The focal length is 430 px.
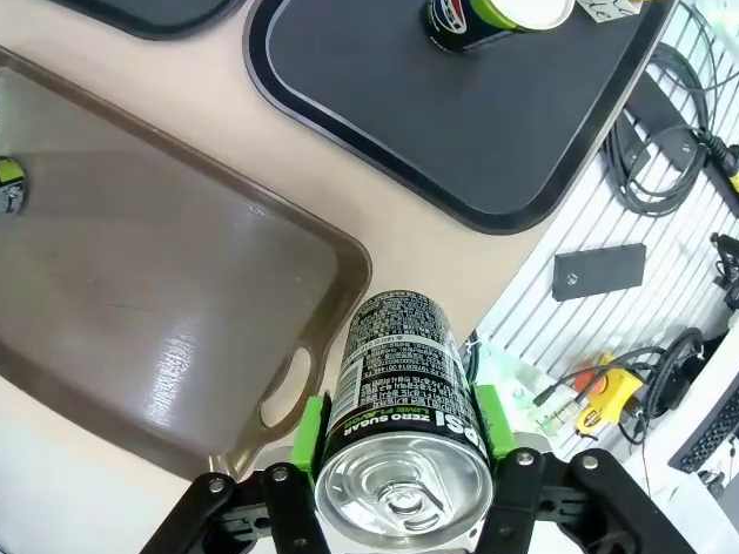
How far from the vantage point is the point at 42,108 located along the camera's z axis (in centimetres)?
24.1

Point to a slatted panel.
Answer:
(652, 257)

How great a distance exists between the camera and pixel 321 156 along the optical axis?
29.0 cm

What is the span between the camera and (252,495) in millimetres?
98

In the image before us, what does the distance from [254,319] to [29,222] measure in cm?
21.3

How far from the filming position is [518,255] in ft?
1.098

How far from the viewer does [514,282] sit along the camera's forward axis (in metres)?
0.511

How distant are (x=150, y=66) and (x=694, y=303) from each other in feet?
2.659

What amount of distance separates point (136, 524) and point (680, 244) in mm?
865

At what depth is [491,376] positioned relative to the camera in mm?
539

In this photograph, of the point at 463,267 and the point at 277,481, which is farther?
the point at 463,267

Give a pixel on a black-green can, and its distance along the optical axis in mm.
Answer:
(402,397), 117 mm

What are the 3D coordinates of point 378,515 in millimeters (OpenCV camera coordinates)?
(3, 69, 109)

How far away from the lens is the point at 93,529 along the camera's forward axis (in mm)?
421

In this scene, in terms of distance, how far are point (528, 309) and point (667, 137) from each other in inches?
12.24

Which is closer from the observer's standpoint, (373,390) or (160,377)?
(373,390)

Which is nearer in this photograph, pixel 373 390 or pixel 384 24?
pixel 373 390

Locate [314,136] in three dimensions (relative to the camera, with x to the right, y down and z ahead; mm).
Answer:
(-38, -98, 285)

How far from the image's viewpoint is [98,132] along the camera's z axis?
0.257m
